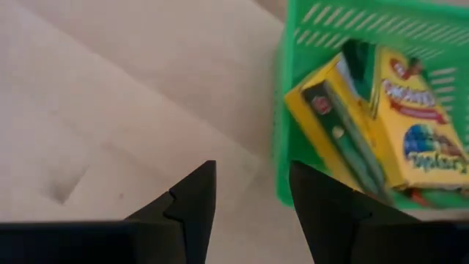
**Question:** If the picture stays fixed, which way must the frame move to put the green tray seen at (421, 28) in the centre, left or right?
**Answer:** Right

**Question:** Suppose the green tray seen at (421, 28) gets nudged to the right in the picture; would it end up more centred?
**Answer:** No

